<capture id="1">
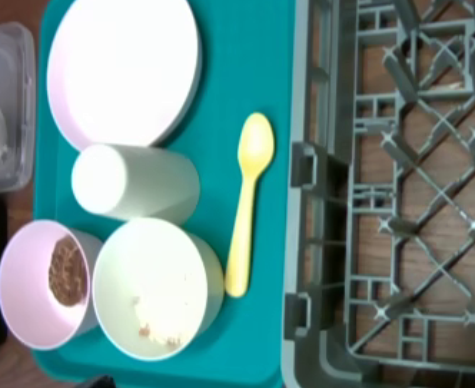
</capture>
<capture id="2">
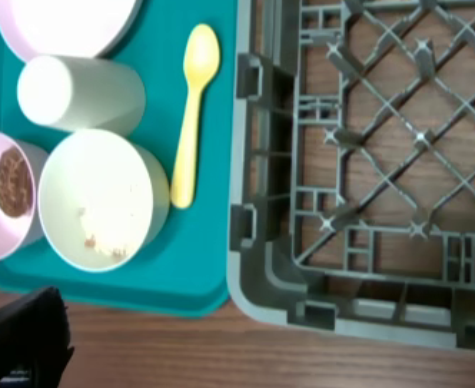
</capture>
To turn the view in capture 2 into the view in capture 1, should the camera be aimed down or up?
up
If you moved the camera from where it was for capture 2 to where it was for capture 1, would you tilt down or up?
up
